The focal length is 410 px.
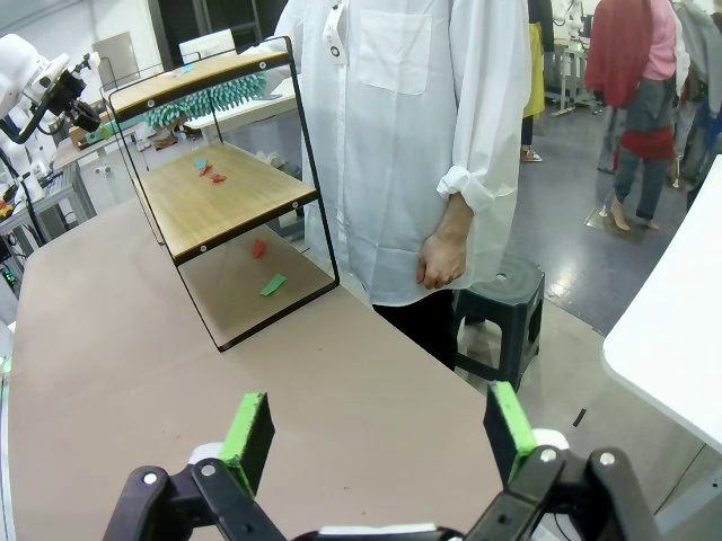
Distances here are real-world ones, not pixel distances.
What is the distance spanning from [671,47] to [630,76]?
0.970 feet

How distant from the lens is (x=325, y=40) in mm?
593

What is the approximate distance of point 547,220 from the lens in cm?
224.6

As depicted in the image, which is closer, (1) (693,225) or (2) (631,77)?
(1) (693,225)

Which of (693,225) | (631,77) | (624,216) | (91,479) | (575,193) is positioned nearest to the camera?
(91,479)

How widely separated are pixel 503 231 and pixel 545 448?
0.637 metres

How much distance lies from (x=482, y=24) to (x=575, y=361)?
4.319ft

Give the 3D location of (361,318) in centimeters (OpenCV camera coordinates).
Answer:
(-0.1, 5.2, 55.8)

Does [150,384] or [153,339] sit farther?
[153,339]

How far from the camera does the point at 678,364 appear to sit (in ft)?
1.314

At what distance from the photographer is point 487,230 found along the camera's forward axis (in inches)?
26.34

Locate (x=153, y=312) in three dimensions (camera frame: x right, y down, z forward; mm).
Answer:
(-350, 53, 622)

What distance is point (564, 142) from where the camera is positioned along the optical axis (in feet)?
10.340

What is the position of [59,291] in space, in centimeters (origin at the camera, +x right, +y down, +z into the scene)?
(-67.2, 2.3, 72.6)

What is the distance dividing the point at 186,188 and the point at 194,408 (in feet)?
1.143

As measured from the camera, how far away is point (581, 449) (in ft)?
3.630

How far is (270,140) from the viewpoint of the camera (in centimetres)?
351.2

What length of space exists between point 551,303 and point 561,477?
1.815 m

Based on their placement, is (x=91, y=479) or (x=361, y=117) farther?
(x=361, y=117)

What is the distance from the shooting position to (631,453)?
104.0 centimetres

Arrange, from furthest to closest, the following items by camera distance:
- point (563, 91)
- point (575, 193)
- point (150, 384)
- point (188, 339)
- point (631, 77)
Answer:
1. point (563, 91)
2. point (575, 193)
3. point (631, 77)
4. point (188, 339)
5. point (150, 384)

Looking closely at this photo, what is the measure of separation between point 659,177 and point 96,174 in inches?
188.31

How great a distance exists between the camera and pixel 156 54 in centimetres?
468.1
